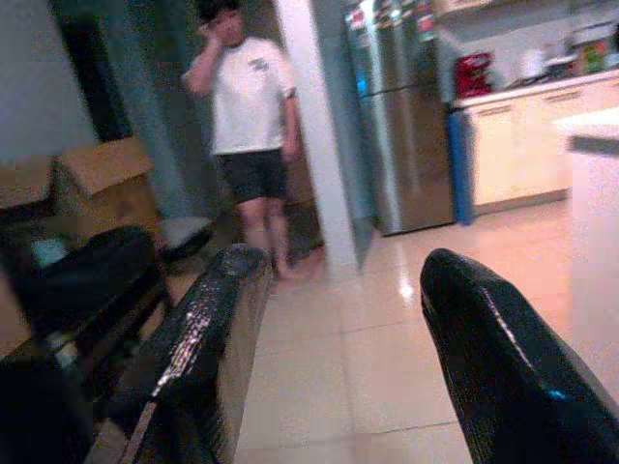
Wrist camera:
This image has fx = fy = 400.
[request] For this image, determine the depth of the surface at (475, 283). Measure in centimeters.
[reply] 7.8 centimeters
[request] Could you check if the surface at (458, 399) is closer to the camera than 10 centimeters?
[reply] yes
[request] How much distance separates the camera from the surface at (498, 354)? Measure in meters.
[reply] 0.066 meters
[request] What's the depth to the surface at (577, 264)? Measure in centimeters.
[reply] 95.0 centimeters
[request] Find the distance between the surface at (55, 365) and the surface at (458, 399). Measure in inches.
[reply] 39.6 inches
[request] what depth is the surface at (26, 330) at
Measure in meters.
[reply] 0.919 meters
